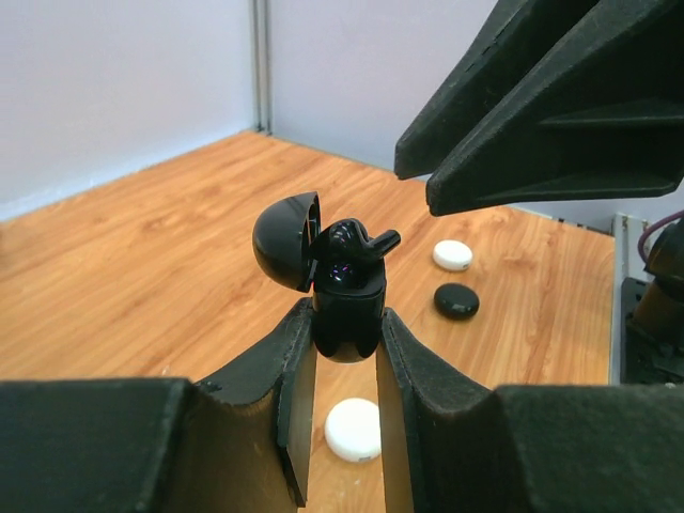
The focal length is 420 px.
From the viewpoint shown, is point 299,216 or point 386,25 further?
point 386,25

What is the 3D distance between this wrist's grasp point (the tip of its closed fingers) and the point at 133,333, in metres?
0.324

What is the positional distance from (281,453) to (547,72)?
0.354ft

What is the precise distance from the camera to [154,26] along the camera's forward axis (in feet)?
2.127

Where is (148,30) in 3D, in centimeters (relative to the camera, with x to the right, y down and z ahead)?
(-31.2, -35.8, 64.2)

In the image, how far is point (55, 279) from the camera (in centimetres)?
44.8

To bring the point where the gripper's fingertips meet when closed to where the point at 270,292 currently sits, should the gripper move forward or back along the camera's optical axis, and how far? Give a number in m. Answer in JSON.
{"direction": "forward", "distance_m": 0.311}

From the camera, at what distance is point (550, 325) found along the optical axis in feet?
1.479

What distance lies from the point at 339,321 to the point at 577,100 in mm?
86

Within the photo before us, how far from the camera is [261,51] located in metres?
0.854

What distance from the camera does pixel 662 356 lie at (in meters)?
0.412

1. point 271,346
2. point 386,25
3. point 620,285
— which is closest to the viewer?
point 271,346

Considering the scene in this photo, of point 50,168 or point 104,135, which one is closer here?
point 50,168

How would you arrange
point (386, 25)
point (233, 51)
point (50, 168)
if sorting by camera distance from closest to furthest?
1. point (50, 168)
2. point (386, 25)
3. point (233, 51)

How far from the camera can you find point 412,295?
47.6 centimetres

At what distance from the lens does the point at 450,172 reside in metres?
0.115

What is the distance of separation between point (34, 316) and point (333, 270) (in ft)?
1.384

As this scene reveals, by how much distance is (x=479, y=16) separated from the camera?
25.77 inches

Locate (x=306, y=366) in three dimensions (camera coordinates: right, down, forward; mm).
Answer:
(-11, 27, 105)

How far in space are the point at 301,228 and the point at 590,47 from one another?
0.274 feet

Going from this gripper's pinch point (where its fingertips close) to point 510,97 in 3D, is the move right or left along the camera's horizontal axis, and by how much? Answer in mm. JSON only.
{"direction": "right", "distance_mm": 44}

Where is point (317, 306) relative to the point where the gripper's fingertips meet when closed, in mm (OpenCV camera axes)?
(-7, -6, -38)

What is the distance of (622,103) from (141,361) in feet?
1.273

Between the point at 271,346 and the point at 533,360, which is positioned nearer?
the point at 271,346

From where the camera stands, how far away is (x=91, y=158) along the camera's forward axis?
63.4 centimetres

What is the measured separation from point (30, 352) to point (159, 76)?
1.653ft

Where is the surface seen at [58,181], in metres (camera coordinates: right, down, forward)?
(-0.423, -0.115, 0.601)
